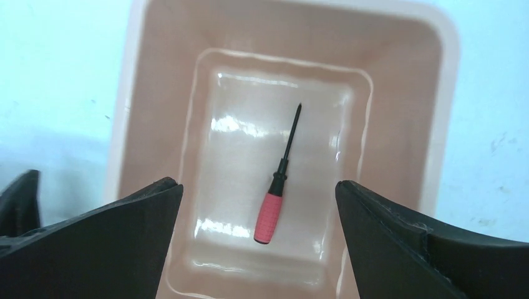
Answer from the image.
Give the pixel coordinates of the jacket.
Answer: not in this picture
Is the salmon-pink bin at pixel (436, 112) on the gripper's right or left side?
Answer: right
